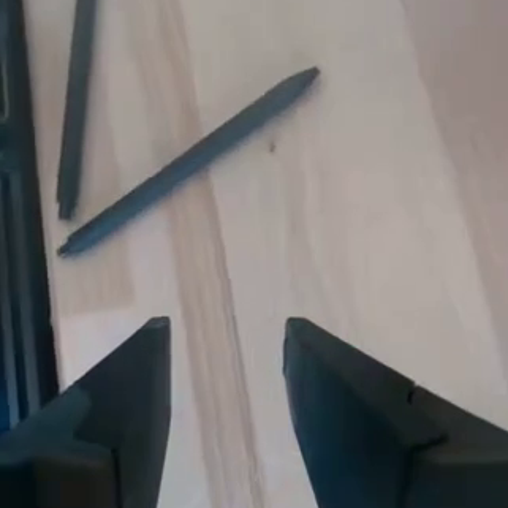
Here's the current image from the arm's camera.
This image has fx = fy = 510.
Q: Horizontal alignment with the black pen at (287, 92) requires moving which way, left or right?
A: right
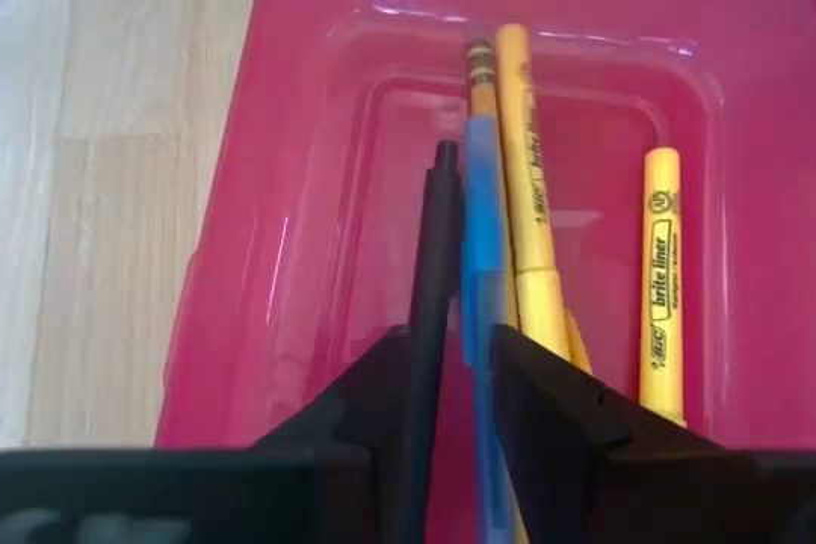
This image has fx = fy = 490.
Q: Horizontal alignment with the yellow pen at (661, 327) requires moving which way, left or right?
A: right
